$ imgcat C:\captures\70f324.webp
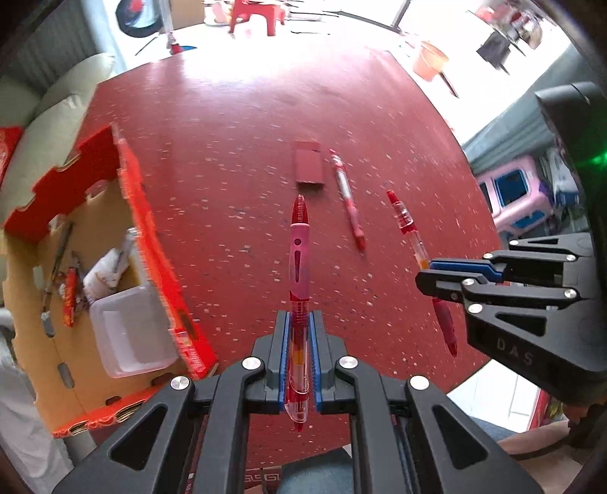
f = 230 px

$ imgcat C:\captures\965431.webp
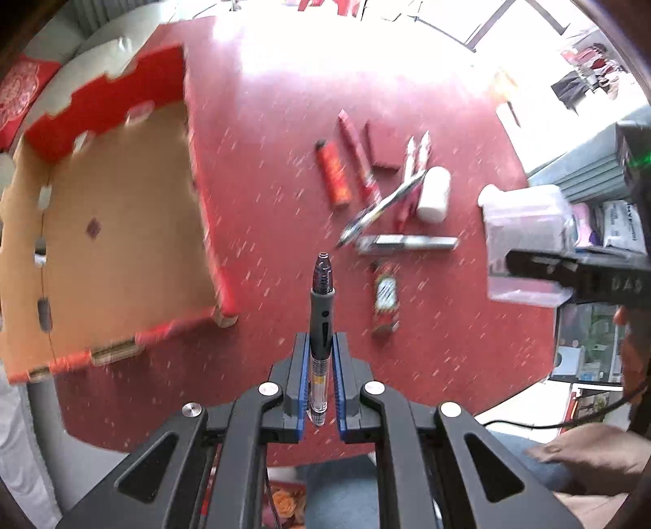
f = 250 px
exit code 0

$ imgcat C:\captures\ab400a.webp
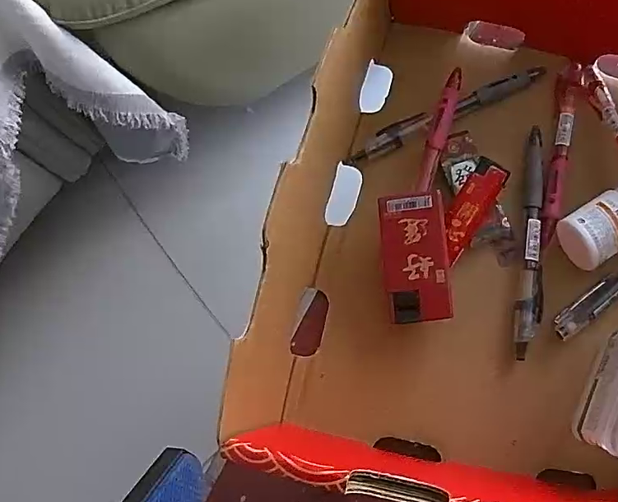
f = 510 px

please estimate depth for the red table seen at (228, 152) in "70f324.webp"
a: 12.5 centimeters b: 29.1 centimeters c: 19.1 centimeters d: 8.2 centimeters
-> b
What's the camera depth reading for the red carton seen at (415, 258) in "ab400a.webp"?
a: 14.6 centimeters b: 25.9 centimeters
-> b
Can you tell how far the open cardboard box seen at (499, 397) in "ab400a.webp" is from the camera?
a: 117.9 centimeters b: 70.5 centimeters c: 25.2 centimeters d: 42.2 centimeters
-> c
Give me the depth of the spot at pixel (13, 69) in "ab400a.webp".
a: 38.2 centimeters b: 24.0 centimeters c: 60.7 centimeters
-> c
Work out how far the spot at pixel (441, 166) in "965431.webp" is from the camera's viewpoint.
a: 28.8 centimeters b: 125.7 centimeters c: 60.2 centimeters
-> a
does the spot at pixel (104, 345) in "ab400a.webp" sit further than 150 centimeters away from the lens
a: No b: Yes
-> a
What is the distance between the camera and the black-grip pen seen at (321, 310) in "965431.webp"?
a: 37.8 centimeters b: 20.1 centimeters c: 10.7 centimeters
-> c
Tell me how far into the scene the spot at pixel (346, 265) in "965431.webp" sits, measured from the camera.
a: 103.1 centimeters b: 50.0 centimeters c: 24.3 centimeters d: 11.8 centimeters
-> c
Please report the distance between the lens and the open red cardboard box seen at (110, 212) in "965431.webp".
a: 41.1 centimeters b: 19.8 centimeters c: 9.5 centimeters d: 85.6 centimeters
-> b
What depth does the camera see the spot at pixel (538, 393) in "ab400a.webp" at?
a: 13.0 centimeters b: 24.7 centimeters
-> b
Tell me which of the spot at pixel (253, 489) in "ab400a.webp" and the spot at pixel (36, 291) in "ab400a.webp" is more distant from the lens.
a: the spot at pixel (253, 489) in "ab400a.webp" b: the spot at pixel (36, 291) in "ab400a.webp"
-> b
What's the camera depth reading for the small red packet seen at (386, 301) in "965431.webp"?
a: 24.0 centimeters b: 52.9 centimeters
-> a
